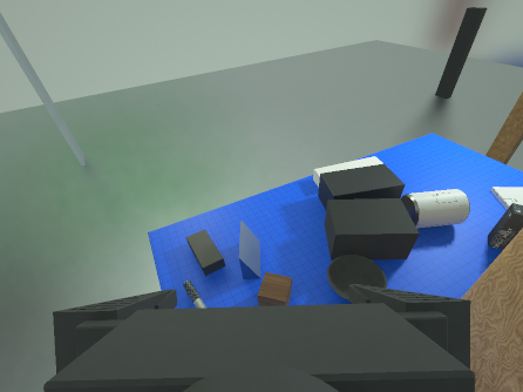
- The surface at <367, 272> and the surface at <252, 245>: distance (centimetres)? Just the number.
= 22.1
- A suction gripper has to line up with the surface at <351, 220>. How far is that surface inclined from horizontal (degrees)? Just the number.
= 0
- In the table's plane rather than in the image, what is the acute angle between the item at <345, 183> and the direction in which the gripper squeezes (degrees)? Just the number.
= 9
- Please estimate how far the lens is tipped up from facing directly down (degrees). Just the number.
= 52
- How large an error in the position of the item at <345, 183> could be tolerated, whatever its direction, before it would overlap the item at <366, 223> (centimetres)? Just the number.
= 1.7
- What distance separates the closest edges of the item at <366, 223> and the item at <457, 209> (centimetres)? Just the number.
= 2.2
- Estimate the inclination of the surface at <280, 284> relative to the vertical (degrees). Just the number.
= 90
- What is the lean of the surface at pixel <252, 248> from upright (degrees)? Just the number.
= 27
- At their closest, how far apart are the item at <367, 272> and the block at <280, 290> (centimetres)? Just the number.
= 6.3
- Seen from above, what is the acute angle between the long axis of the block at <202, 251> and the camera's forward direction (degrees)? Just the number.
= 28
